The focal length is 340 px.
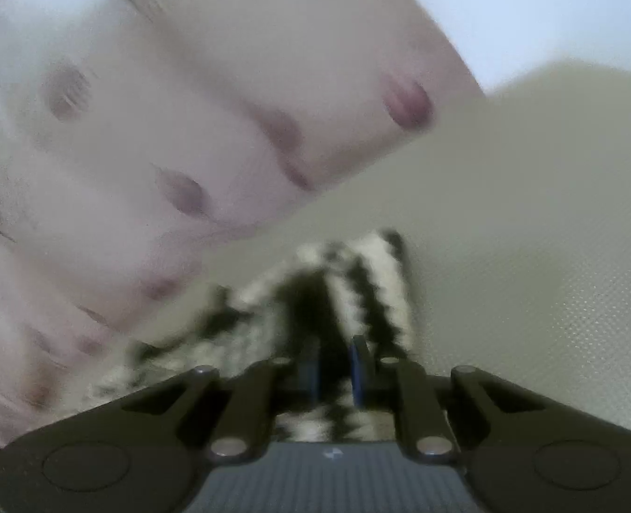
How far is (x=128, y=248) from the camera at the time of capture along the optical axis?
44.9 cm

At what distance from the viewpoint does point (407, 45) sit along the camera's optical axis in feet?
1.10

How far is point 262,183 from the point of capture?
420 millimetres

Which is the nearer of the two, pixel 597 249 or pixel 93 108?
pixel 597 249

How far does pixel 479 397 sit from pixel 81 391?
667 mm

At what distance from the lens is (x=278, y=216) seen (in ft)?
1.46

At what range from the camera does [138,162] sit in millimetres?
391

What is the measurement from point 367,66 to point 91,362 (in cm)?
68.4

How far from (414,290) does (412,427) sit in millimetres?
167

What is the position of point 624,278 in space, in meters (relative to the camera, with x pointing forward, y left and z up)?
(0.126, -0.160, -0.011)

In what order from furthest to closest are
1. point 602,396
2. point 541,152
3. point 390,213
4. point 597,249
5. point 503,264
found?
point 390,213
point 541,152
point 503,264
point 597,249
point 602,396

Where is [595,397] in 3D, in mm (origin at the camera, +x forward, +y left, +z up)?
(104, -120, -60)

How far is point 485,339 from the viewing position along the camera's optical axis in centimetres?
16.3

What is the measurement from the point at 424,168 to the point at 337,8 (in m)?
0.20

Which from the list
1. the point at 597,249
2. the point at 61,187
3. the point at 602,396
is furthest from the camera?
the point at 61,187

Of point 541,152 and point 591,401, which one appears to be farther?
point 541,152

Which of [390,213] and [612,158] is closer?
[612,158]

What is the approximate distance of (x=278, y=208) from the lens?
43.9 cm

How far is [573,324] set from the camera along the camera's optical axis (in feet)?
0.44

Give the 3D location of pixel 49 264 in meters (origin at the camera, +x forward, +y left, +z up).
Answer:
(0.431, 0.422, -0.010)

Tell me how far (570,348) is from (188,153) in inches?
16.50

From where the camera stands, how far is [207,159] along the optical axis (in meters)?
0.40

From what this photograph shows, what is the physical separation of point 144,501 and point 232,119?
39.4cm
